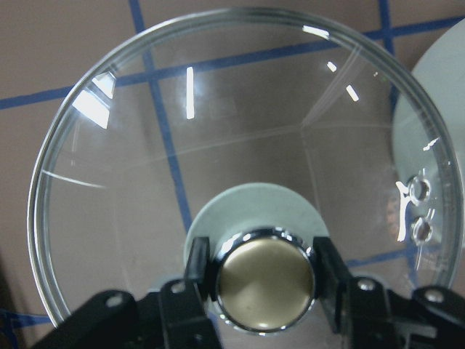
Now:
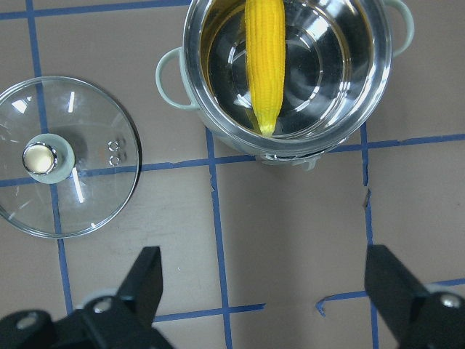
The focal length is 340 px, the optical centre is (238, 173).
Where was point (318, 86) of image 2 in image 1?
out of view
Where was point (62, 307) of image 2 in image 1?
out of view
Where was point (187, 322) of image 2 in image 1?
out of view
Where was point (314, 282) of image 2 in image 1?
out of view
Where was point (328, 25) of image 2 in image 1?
out of view
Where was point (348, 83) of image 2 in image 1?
out of view
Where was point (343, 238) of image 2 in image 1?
out of view
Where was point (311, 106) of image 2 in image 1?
out of view
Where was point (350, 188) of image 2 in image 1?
out of view
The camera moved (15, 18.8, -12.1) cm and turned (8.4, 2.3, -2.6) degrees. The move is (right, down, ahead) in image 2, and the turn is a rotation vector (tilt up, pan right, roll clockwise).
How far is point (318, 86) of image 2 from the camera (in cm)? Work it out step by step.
In image 1: out of view, so can't triangulate
Depth by eye ~ 47.0 cm
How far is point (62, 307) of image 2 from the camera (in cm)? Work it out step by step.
In image 1: out of view, so can't triangulate
Depth by eye ~ 52.6 cm
